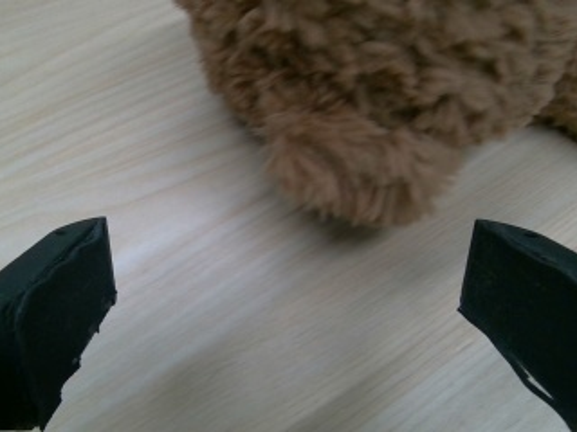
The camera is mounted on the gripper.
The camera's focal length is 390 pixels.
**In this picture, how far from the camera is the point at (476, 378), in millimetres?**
126 millimetres

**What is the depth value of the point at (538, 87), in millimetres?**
138 millimetres

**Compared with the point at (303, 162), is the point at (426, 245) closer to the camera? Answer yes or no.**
No

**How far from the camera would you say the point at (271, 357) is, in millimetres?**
124 millimetres

